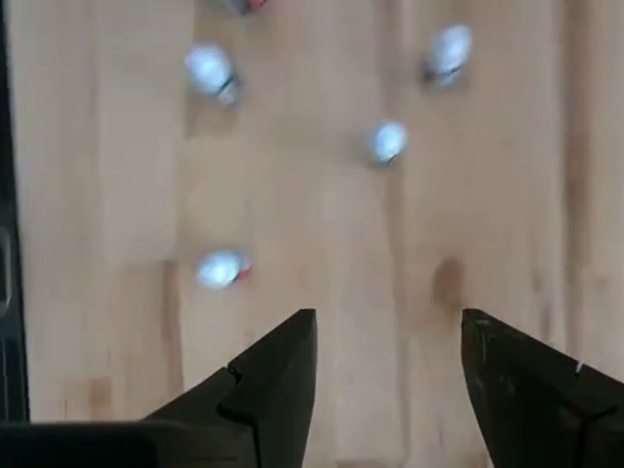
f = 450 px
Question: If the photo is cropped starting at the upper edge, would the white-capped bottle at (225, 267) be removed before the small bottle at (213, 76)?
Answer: no

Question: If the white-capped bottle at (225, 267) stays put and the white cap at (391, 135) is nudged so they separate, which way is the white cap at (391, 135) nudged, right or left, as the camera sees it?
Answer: right

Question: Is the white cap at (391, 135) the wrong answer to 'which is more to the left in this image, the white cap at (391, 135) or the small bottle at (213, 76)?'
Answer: yes

